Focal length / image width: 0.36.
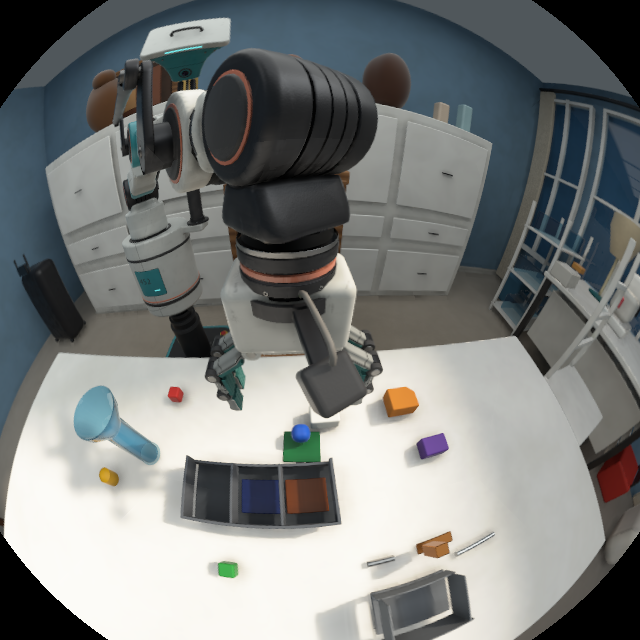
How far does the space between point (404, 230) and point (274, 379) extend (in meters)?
1.55

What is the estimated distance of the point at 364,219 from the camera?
1.51 metres

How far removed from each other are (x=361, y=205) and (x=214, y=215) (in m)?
1.01

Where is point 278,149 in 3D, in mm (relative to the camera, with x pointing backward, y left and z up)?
(-69, 15, 63)

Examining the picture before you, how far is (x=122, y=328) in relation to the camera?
1555 millimetres

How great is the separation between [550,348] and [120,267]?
3.53 metres

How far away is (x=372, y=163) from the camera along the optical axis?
1.24 metres

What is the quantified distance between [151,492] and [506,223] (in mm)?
3628

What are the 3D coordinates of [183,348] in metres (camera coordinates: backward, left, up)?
(-1.066, 0.718, -0.150)

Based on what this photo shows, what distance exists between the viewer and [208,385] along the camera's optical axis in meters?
0.46

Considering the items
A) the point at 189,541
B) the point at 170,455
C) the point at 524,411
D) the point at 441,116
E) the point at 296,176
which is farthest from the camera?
the point at 441,116

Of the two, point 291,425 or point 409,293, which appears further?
point 409,293

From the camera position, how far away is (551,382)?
700mm

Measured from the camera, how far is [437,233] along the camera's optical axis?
161.0 centimetres

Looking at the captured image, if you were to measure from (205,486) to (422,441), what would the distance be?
40.0 cm

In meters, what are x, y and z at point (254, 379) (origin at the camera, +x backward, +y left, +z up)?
(-0.487, 0.145, -0.132)

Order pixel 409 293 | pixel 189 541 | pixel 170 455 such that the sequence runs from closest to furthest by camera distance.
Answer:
1. pixel 189 541
2. pixel 170 455
3. pixel 409 293

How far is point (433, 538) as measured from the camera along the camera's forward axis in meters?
0.23

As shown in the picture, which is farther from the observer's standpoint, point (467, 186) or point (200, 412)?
point (467, 186)

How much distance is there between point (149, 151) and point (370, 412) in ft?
1.66

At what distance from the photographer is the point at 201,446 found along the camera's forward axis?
14.08 inches

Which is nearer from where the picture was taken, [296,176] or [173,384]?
[296,176]

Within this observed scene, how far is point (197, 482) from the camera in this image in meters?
0.30
